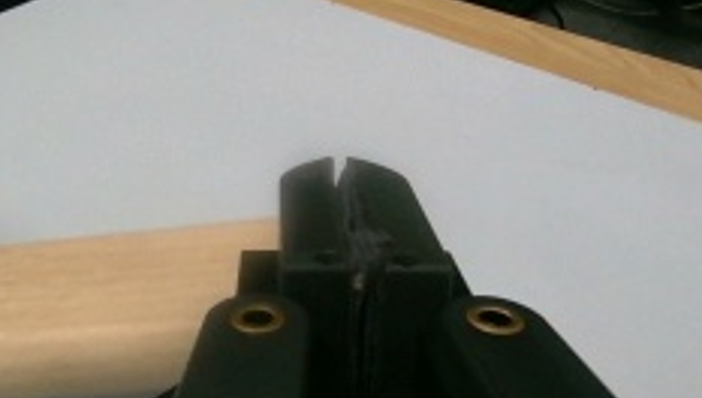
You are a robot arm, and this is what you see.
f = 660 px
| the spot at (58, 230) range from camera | 30.3 cm |
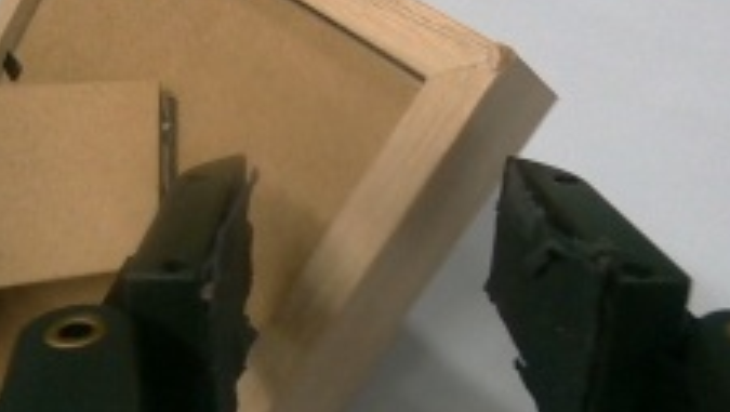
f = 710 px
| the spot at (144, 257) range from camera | 7.2 cm |
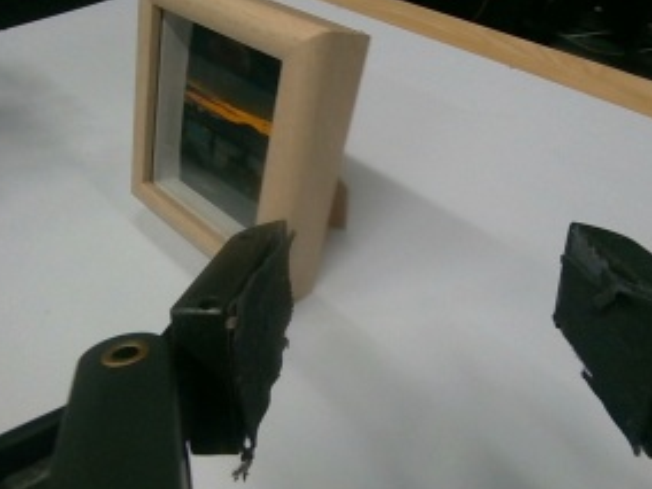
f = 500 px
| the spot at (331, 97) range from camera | 18.8 cm |
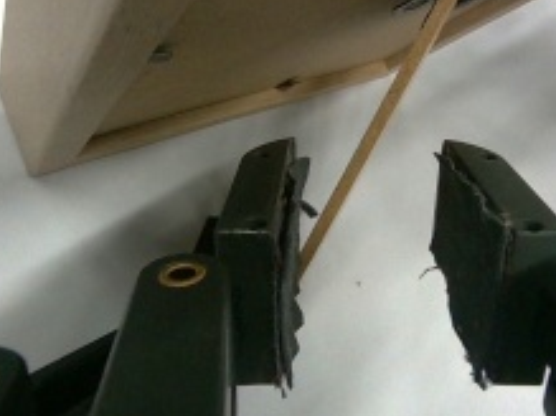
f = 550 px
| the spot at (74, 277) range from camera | 12.8 cm |
